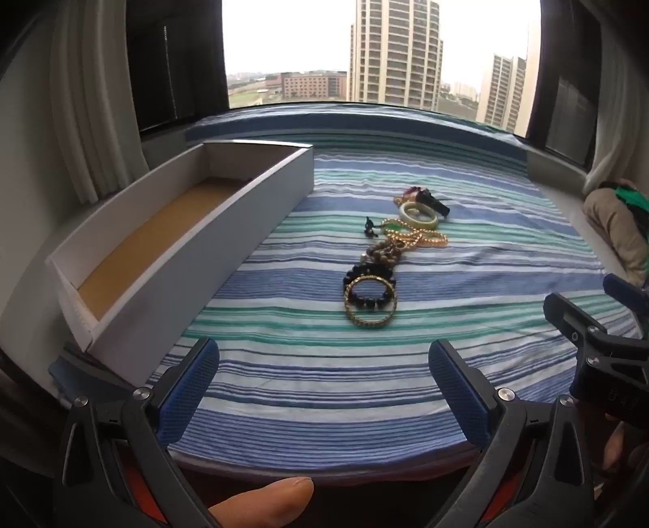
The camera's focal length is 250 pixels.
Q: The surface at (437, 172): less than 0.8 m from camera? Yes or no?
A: Yes
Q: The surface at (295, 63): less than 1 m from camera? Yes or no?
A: Yes
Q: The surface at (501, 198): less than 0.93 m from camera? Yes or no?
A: Yes
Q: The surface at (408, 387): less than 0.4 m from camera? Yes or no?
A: Yes
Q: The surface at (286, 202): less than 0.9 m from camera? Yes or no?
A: Yes
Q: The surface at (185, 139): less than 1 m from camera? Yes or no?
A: Yes
